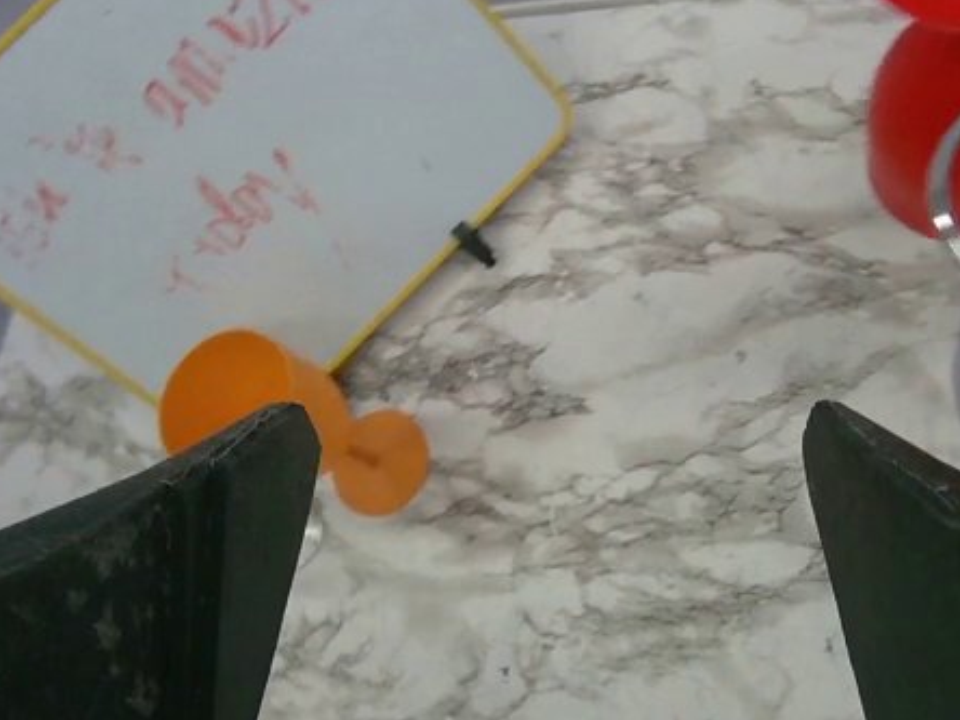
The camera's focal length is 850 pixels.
> A person stands in front of the camera, facing it. Which of their hands, right or left, is farther from the orange cup at [238, 372]?
Left.
> Mirror the photo across its vertical centre line. From the orange cup at [238, 372], which way is the marble at [589, 636] now, right or left?
Left.
